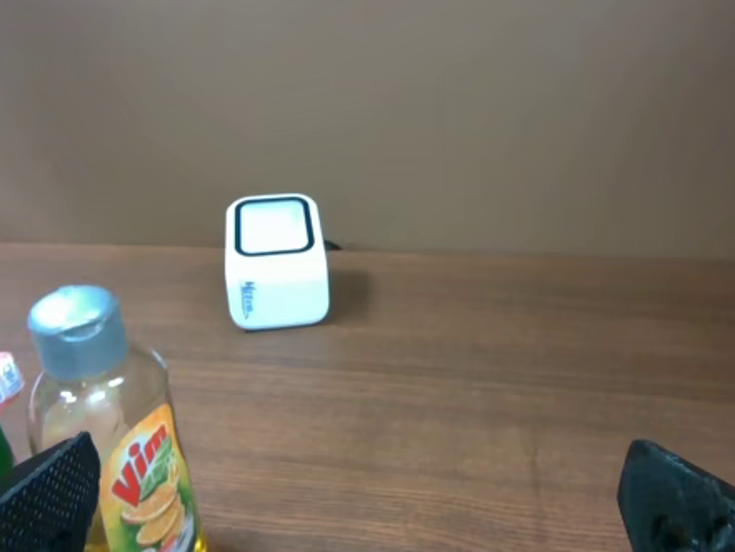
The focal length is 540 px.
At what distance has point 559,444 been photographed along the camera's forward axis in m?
0.357

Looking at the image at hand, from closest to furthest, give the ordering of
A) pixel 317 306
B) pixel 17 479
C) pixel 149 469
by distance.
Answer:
pixel 17 479 < pixel 149 469 < pixel 317 306

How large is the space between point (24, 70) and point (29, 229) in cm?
20.1

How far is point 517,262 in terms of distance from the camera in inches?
23.98

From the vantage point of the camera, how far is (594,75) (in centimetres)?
53.2

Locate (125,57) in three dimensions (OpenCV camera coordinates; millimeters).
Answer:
(-261, -236, 572)

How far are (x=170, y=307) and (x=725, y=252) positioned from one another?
600 millimetres

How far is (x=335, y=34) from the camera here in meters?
0.539

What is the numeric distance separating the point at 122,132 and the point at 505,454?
0.533 m

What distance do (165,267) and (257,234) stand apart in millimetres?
171

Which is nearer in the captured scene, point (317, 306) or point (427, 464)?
point (427, 464)

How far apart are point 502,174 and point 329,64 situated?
0.218 m

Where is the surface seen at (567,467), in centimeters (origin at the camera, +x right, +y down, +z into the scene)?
(12.5, 12.0, 34.0)

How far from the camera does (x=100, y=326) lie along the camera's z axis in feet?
0.645

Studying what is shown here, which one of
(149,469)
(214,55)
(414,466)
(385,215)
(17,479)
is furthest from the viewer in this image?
(385,215)

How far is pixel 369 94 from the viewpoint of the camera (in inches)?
22.18

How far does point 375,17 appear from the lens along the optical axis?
52.8 cm

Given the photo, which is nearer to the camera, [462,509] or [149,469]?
[149,469]

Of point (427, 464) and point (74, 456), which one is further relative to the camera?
point (427, 464)

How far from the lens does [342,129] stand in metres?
0.583

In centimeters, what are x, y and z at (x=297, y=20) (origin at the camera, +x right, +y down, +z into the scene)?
(-7.1, -25.7, 53.7)

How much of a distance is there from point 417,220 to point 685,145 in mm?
287

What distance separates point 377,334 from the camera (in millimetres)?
482
